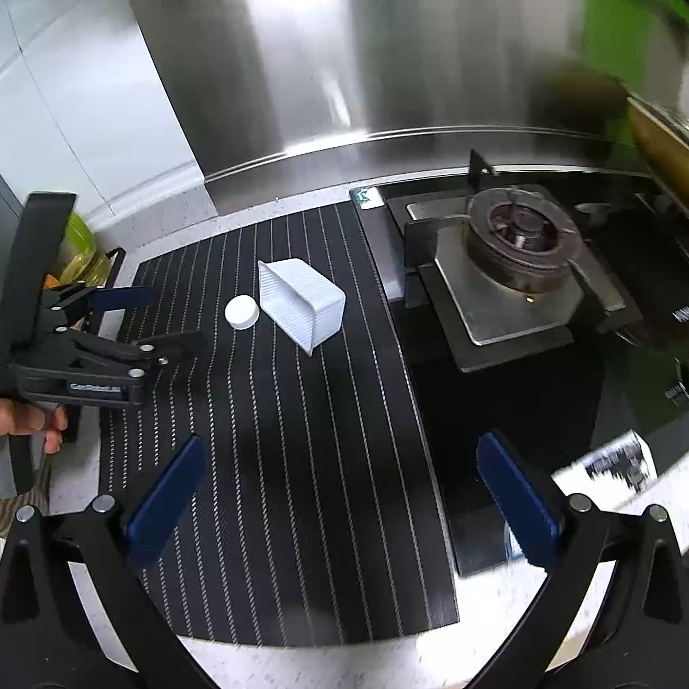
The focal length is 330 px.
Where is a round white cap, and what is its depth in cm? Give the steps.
Pixel: (241, 311)
Edges: (227, 322), (256, 303)
Size in the image = √((256 - 227)² + (322 - 303)²) = 35 px
Physical size ≈ 3.3 cm
Distance = focal length × physical size / size in the image = 330 × 3.3 / 35 = 31.1 cm
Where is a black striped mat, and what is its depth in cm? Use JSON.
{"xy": [286, 477], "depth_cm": 22.3}
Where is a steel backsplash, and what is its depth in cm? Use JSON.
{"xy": [366, 80], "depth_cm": 29.1}
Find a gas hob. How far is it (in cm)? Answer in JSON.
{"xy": [514, 265], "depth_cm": 24.2}
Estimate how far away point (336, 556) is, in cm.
18.8
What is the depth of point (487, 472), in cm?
9.8
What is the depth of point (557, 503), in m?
0.06
